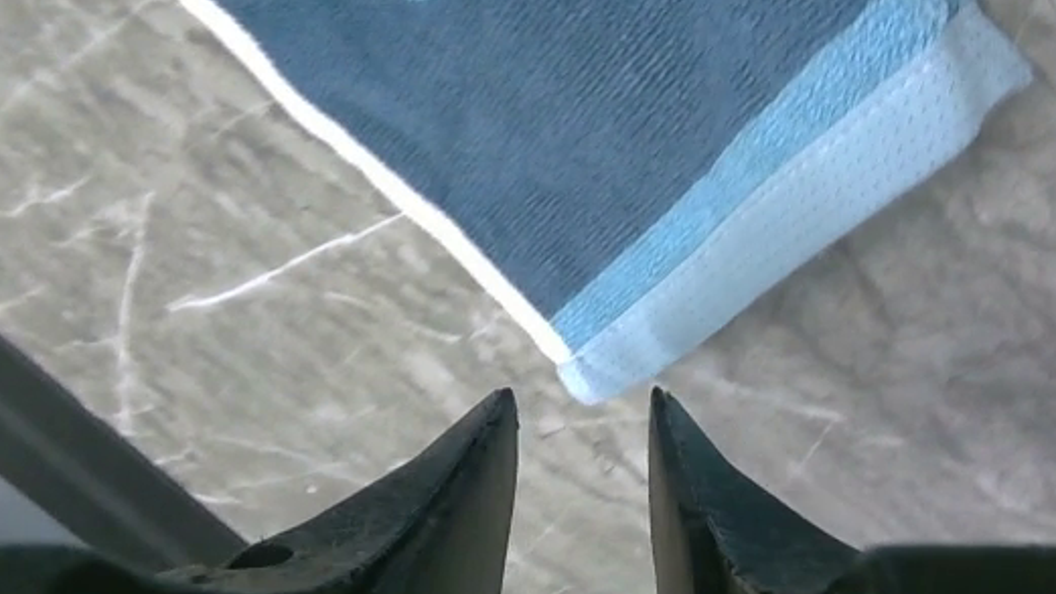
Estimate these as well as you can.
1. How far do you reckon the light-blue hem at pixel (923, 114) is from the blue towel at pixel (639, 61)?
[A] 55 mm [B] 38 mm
A
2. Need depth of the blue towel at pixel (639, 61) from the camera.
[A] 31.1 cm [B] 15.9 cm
B
